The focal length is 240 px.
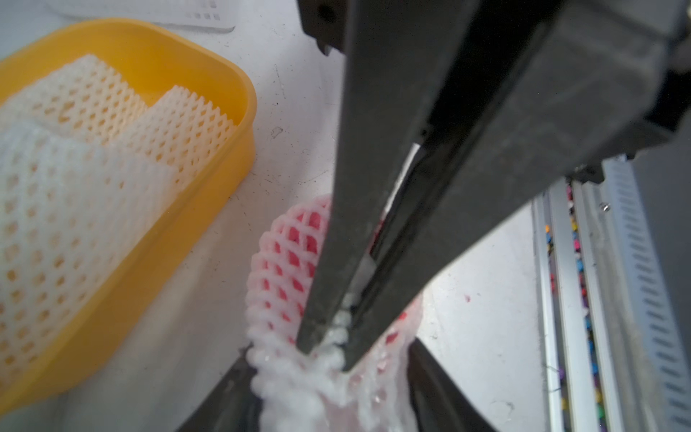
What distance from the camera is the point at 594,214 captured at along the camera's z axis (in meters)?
0.269

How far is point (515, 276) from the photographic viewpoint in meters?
0.224

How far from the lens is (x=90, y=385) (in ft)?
0.500

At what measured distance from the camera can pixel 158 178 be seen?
131 millimetres

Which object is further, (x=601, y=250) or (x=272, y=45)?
(x=272, y=45)

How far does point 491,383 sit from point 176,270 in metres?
0.254

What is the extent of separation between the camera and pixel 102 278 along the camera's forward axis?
121mm

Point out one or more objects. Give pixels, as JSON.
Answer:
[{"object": "tray", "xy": [243, 112]}, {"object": "net", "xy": [284, 261]}]

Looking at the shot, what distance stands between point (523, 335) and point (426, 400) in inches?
7.25

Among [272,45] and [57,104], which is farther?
[272,45]

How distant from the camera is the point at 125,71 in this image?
0.694ft

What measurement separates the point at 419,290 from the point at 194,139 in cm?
19.4

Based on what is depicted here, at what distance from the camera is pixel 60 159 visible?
0.334 feet

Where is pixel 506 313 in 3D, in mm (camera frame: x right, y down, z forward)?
(144, 81, 209)

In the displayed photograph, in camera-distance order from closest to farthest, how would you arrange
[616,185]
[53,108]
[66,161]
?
[66,161]
[53,108]
[616,185]

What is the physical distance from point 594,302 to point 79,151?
1.266ft

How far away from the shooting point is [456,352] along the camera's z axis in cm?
19.0

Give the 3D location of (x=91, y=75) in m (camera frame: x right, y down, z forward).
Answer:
(-0.180, -0.094, 0.176)
